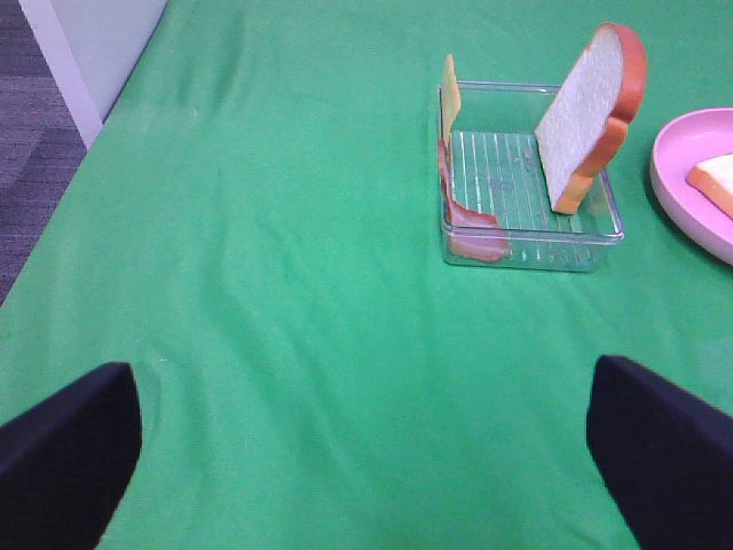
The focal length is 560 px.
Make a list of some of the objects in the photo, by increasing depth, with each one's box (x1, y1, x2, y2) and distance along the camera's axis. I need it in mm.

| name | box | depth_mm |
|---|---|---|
| bread slice | [535, 23, 647, 214] | 451 |
| bread slice | [686, 154, 733, 218] | 499 |
| wire dish rack | [441, 81, 623, 272] | 536 |
| pink plate | [651, 108, 733, 265] | 549 |

